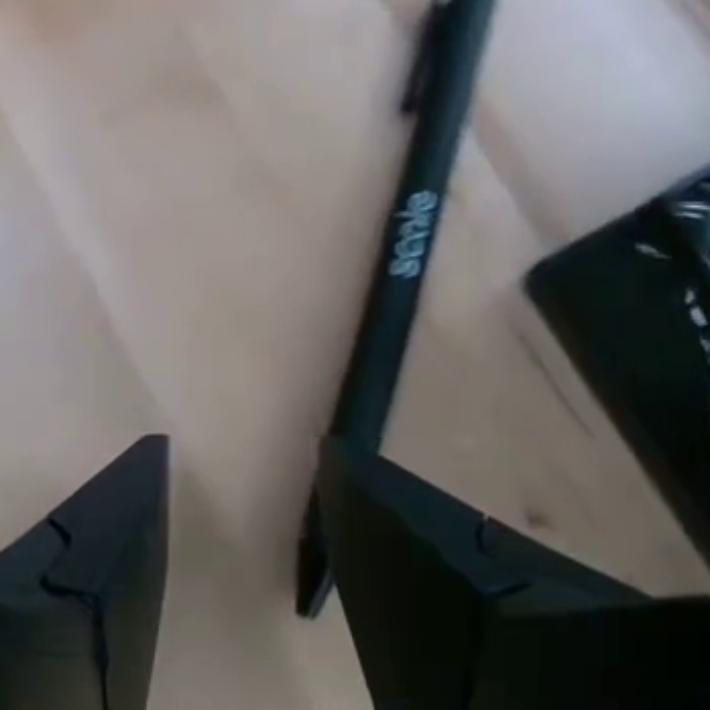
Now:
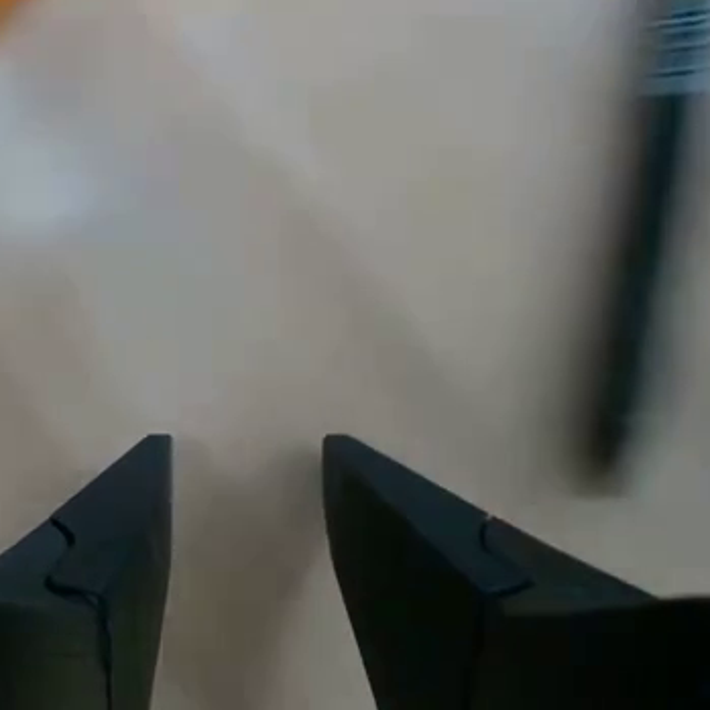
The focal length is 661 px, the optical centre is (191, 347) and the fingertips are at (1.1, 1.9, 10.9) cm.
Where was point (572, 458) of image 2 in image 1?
[289, 576]
